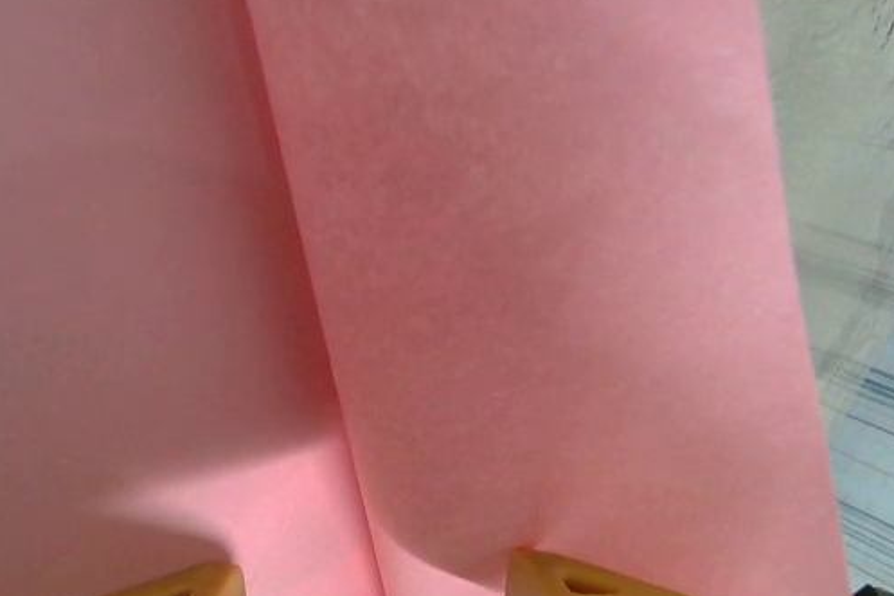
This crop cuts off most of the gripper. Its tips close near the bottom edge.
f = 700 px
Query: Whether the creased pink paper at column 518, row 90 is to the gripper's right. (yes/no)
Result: yes
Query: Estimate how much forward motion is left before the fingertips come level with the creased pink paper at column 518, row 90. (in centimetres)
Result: roughly 0.9 cm
